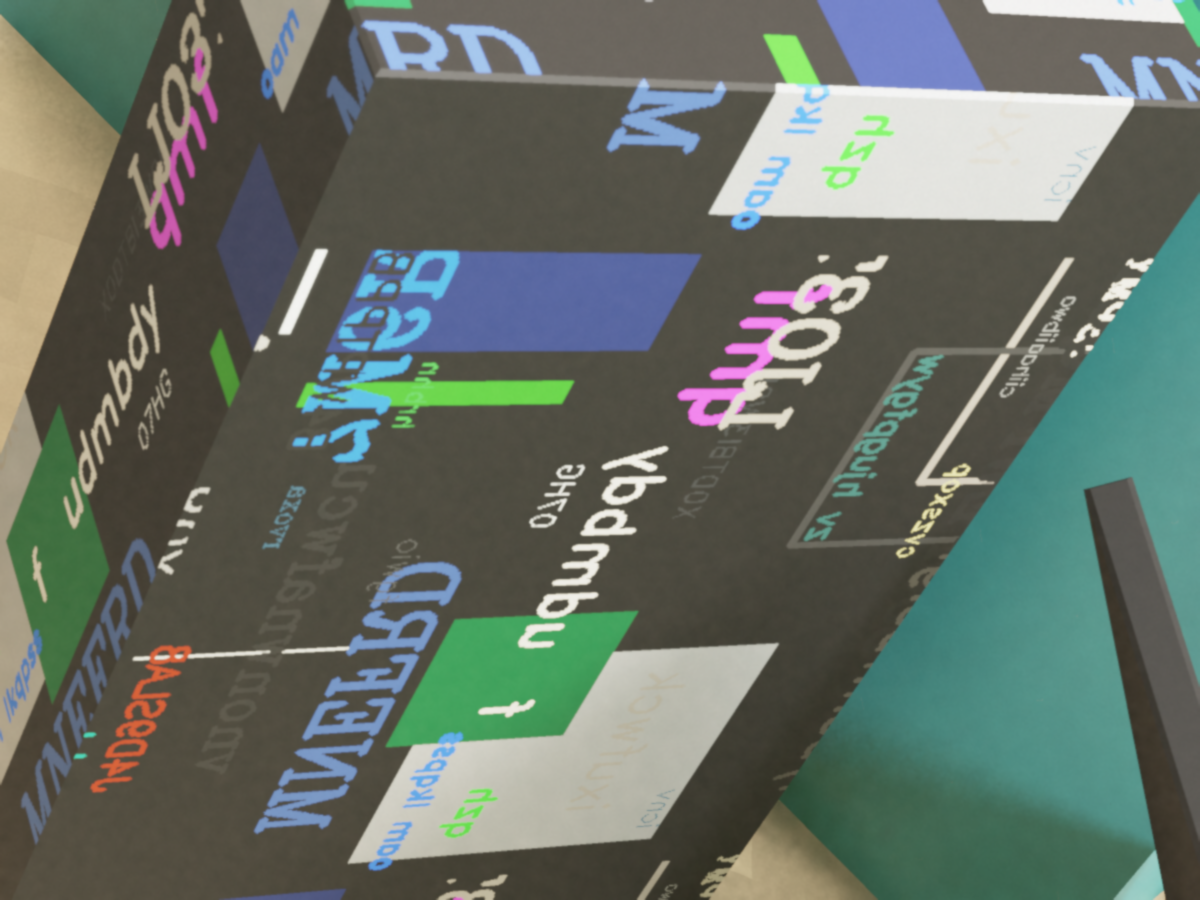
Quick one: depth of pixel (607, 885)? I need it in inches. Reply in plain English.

Pixel (607, 885) sits about 25.9 in away.

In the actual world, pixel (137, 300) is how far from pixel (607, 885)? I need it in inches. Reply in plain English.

Roughly 7.1 in.

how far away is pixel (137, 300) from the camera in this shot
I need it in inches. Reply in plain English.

Depth: 21.0 in.

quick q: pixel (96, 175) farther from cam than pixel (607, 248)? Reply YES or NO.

YES

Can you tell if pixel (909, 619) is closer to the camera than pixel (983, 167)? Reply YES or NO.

NO

